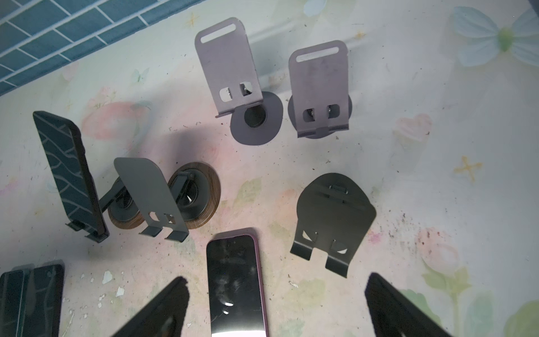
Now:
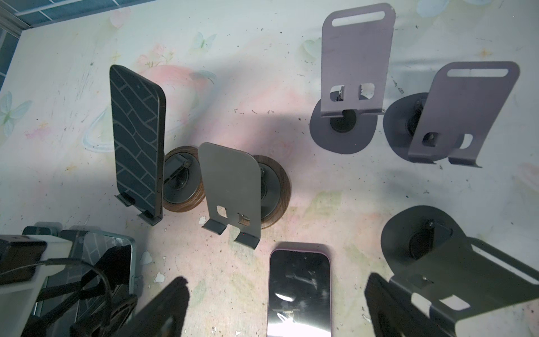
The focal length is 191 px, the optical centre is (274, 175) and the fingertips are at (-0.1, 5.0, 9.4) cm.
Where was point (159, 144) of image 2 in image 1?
[83, 169]
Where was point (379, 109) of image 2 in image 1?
[260, 100]
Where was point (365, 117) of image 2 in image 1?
[272, 110]
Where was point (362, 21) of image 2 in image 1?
[222, 34]
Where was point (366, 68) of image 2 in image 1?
[237, 69]
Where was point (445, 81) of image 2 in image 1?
[297, 66]
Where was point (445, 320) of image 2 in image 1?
[341, 265]
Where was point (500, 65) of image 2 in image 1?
[331, 44]
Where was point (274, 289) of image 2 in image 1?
[212, 277]
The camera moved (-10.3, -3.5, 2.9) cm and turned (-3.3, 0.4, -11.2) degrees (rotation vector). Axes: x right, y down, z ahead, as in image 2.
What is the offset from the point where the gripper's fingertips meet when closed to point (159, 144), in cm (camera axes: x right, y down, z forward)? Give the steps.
Match in image 1: (83, 169)
Lens distortion: small
Corrected for the turn = (83, 169) rotated by (3.3, -0.4, 11.2) degrees = (85, 120)
Disparity in x = 85 - 159 = -74 px
Pixels from centre = 85 - 274 = -189 px
Depth = (focal length × move right - pixels from centre × move ahead) / disparity = (191 × (-10.3) - (-189) × 2.9) / (-74) = (-1967.3 - (-548.1)) / (-74) = -1419.2 / (-74) = 19.2 cm
Right of the camera = (x - centre x) × depth / focal length = (159 - 274) × 19.2 / 191 = -11.6 cm
Down from the camera = (y - centre y) × depth / focal length = (144 - 175) × 19.2 / 191 = -3.1 cm
Offset = (right, down, depth) - fingertips = (-11.6, -3.1, 19.2) - (-0.1, 5.0, 9.4) = (-11.5, -8.1, 9.8) cm
Would closing now pinch that exact spot? no
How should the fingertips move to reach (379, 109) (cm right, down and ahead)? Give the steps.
Match in image 1: (260, 100)
Lens distortion: small
Corrected for the turn = (260, 100) rotated by (3.3, -0.4, 11.2) degrees = (275, 86)
Disparity in x = 275 - 379 = -104 px
Pixels from centre = 275 - 274 = 1 px
Depth = (focal length × move right - pixels from centre × move ahead) / disparity = (191 × (-10.3) - 1 × 2.9) / (-104) = (-1967.3 - 2.9) / (-104) = -1970.2 / (-104) = 18.9 cm
Right of the camera ≈ 10.5 cm
Down from the camera ≈ -6.2 cm
Offset = (right, down, depth) - fingertips = (10.5, -6.2, 18.9) - (-0.1, 5.0, 9.4) = (10.6, -11.2, 9.5) cm
Would closing now pinch that exact spot? no
